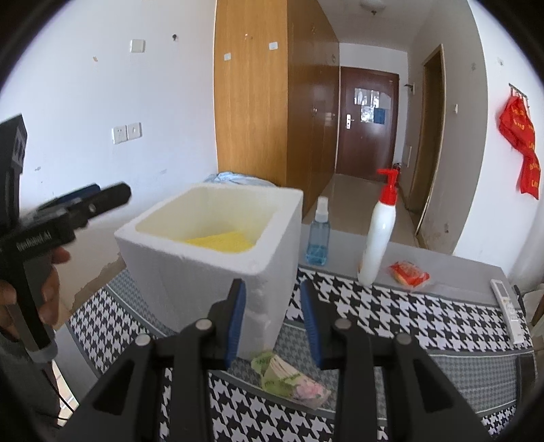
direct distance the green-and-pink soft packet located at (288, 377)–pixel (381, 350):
15.9 cm
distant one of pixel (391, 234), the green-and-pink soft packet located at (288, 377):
Pixel (391, 234)
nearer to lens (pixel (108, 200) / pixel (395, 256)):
Pixel (108, 200)
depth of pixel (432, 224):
146.0 cm
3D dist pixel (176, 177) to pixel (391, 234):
200.0 cm
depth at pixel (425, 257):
39.0 cm
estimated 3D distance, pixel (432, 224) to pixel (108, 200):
205.4 cm
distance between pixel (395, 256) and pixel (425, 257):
8.5 cm
